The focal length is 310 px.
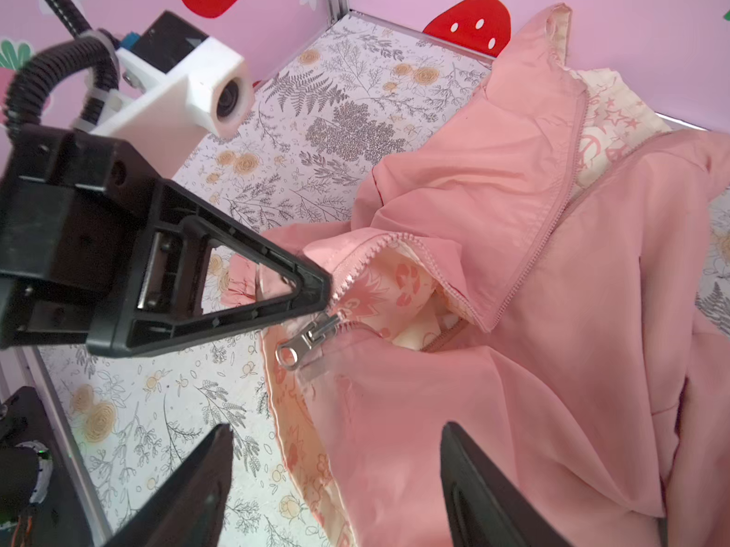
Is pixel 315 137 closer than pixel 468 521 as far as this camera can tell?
No

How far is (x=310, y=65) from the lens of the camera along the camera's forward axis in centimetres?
55.1

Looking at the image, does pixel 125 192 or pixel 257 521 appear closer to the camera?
pixel 125 192

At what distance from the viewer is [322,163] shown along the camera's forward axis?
45.2 centimetres

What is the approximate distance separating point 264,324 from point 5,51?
0.514m

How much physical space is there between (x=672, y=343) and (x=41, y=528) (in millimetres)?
569

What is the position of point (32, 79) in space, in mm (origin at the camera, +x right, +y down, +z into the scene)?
(-109, -60, 91)

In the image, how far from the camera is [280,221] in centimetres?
41.8

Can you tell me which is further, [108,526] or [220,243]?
[108,526]

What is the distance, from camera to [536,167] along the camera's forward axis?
0.348 metres

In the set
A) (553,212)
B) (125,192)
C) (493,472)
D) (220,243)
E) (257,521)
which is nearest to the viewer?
(493,472)

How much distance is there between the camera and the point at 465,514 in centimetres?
7.3

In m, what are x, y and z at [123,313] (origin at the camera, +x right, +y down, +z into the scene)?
(-0.085, 0.013, 0.103)

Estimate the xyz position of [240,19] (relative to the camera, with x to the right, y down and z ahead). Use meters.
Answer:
(-0.218, -0.414, 0.516)

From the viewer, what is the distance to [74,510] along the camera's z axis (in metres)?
0.292

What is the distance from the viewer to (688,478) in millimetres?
230

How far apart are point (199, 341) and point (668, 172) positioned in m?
0.384

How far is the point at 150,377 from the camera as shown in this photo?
0.349m

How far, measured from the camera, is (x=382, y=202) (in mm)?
357

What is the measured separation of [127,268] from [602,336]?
1.056ft

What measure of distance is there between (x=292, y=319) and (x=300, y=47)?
0.669 m

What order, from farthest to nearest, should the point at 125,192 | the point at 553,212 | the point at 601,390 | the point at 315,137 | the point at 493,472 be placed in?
the point at 315,137 → the point at 553,212 → the point at 601,390 → the point at 125,192 → the point at 493,472
